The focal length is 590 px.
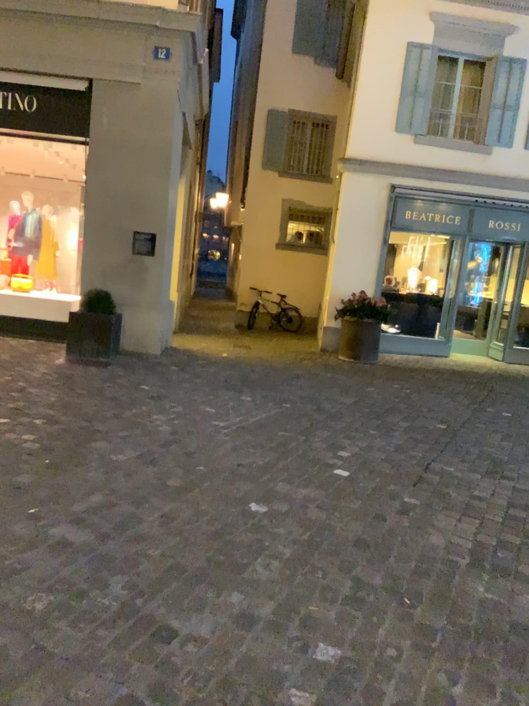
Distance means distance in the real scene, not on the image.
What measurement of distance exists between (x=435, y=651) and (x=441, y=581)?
1.58 feet

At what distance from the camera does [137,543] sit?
259cm

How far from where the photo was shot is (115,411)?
452 centimetres

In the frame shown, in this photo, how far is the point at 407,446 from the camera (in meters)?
4.47

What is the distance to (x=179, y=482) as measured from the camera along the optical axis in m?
3.31

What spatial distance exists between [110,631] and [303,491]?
1.58 metres

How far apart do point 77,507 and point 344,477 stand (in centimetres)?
163

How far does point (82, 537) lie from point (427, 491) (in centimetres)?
204

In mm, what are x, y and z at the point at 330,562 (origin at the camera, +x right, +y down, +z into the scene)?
(297, 961, 2600)

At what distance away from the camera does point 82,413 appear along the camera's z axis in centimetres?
438

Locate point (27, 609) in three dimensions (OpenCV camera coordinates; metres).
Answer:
(-0.84, 0.94, 2.09)

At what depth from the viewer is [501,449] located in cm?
459

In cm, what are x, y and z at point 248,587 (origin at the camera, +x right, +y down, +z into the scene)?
(-6, 96, 234)

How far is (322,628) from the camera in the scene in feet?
6.98

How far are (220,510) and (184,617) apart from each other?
919 mm

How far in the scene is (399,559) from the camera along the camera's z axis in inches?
106

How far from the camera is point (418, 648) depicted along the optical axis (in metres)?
2.08
